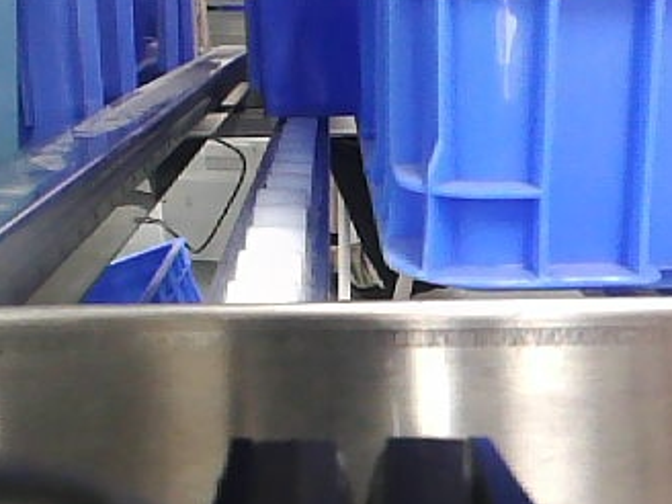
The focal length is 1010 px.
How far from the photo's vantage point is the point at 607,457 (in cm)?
22.8

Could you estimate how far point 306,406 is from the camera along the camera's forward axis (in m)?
0.23

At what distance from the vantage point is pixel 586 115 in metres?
0.26

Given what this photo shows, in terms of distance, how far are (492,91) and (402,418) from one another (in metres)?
0.09

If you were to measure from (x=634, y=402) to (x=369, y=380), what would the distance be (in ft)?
0.20

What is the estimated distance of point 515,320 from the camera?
0.742 feet

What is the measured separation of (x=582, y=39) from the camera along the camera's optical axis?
0.26m

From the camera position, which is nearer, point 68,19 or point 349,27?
point 68,19

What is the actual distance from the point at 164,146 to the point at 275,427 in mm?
376

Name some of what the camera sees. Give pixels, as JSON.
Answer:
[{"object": "black cable", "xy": [87, 494]}]

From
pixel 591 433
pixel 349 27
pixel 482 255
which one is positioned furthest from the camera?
pixel 349 27

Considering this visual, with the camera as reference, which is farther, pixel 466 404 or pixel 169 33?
pixel 169 33

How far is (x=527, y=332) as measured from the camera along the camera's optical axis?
22.7 cm

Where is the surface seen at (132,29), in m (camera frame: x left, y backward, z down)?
(0.131, -0.650, -0.143)

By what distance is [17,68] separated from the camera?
0.51m

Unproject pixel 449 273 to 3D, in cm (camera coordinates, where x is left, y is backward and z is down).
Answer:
(-3.0, -26.9, 0.6)

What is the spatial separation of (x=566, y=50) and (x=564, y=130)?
21mm

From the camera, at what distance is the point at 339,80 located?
2.242ft
